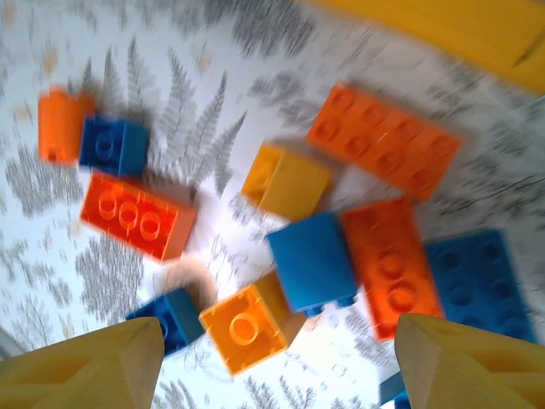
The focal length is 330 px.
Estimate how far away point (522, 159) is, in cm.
15.2
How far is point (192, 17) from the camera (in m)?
0.203
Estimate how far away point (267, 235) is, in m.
0.156
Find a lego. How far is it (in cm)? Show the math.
Position in the image: (383, 141)
Edges: (322, 109), (445, 172)
Size in the image = sqrt((445 - 322)^2 + (172 - 109)^2) = 138 px
Actual size ≈ 6.3 cm
Depth = focal length * actual size / size in the image = 330 * 6.3 / 138 = 15.1 cm
